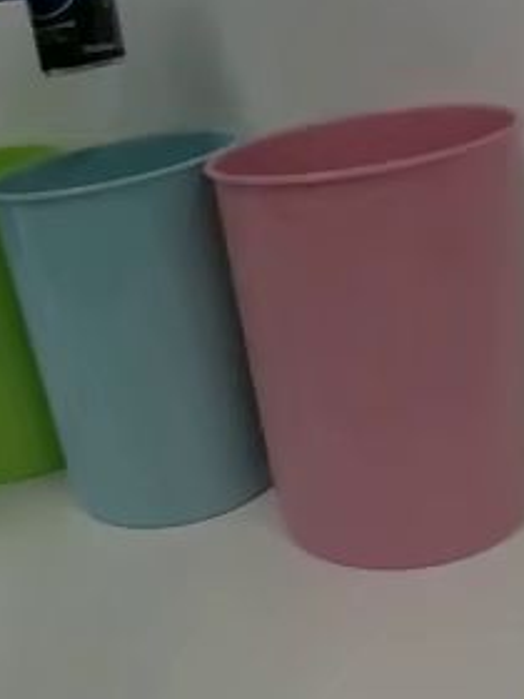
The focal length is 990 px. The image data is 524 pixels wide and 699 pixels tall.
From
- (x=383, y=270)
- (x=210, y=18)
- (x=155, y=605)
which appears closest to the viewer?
(x=383, y=270)

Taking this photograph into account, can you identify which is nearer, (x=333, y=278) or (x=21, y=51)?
(x=333, y=278)

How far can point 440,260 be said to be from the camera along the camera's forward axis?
0.440m

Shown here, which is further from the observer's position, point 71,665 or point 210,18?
point 210,18

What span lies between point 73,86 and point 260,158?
0.198 meters

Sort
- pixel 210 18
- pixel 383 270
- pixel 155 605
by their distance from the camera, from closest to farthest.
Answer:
1. pixel 383 270
2. pixel 155 605
3. pixel 210 18

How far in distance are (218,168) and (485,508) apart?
8.68 inches

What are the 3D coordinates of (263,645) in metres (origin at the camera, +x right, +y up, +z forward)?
(0.001, -0.142, 0.464)

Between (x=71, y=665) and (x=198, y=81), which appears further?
(x=198, y=81)

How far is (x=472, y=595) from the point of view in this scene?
47.9 centimetres

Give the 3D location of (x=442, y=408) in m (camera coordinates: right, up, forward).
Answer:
(0.084, -0.028, 0.471)

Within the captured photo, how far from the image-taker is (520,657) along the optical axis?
16.96 inches

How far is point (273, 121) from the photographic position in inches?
24.10

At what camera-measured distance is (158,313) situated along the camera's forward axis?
1.711 ft

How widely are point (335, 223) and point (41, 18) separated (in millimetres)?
208

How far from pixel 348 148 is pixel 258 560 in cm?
23.4

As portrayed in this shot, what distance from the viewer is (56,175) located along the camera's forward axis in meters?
0.626

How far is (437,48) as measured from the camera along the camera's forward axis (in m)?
0.541

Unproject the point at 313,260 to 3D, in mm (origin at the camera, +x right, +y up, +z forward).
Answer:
(22, 38, 442)

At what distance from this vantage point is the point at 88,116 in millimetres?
682

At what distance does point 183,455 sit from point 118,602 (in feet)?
0.308

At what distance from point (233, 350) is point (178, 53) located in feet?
0.666

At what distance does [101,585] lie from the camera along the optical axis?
53.4 cm
